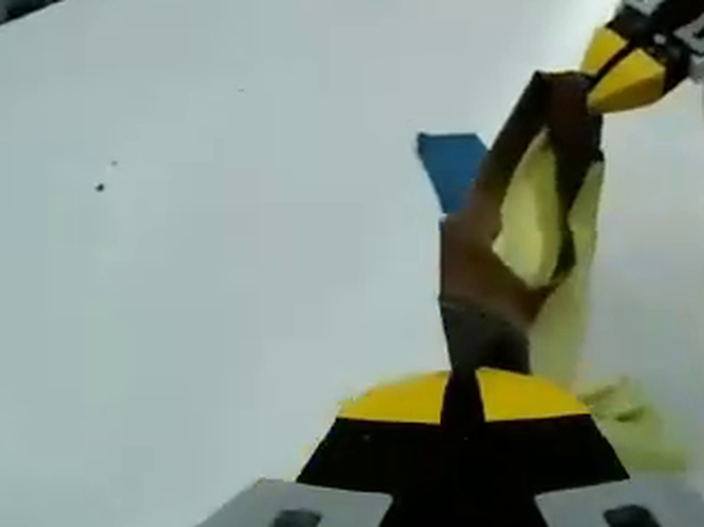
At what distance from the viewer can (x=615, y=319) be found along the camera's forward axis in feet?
1.185

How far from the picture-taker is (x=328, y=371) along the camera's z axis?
31.9cm

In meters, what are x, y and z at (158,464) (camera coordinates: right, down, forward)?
(-0.132, 0.135, 0.265)

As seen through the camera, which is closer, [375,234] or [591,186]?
[591,186]

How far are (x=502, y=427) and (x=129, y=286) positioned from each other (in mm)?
338

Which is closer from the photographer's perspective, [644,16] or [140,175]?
[644,16]

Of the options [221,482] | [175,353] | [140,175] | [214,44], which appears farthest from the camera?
[214,44]

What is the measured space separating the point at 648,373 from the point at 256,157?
420 millimetres

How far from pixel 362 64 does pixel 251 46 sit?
0.173 metres

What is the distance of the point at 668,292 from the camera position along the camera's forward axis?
38.1cm

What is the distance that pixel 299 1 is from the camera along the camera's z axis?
76.7 cm

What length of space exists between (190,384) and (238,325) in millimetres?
59

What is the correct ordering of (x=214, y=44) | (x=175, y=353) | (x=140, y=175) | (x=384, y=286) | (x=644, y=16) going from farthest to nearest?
(x=214, y=44) > (x=140, y=175) > (x=384, y=286) > (x=175, y=353) > (x=644, y=16)

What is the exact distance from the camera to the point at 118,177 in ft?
1.388

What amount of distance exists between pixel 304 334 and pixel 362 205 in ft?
0.489

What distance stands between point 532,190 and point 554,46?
76.4 centimetres

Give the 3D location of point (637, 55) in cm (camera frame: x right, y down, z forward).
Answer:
(14.3, -10.3, 18.5)

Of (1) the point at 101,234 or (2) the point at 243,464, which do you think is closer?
(2) the point at 243,464

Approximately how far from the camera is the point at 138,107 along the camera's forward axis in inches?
19.72

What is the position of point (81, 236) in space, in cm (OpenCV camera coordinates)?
(-24.8, -0.9, 37.1)

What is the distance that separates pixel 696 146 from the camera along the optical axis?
0.573 metres

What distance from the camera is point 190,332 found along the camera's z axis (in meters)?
0.330

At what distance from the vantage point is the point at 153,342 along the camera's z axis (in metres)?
0.320
